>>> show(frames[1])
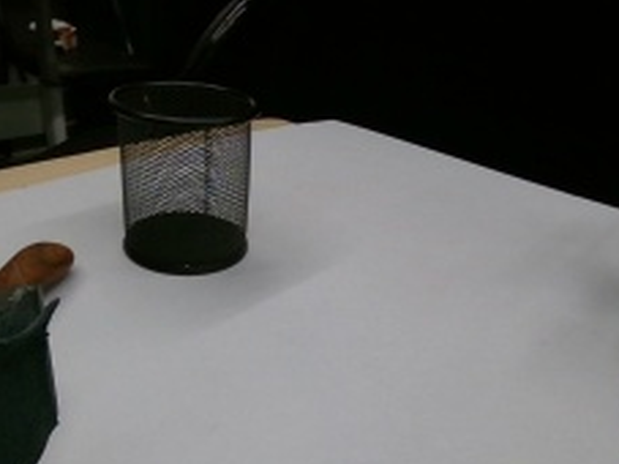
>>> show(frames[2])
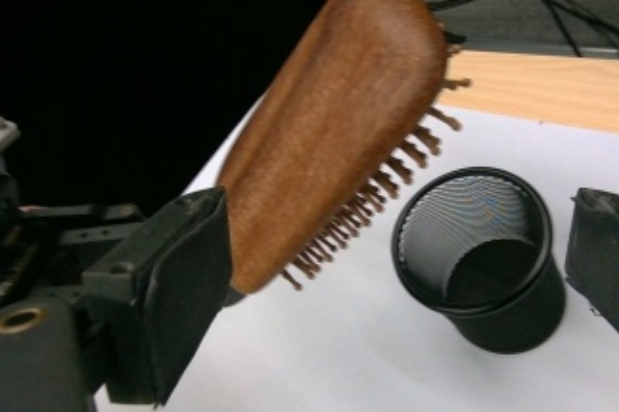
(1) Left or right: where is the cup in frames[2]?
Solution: right
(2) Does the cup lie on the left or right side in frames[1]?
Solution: left
